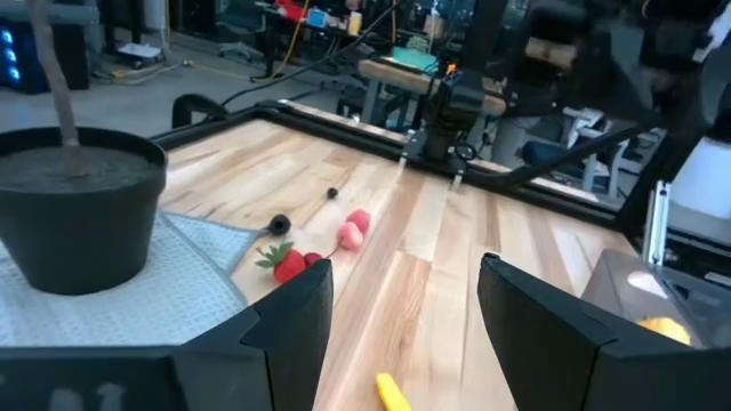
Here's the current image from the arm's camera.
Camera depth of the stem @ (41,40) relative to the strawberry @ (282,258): closer.
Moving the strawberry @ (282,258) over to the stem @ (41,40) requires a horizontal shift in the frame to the left.
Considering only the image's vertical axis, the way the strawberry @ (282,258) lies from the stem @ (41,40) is down.
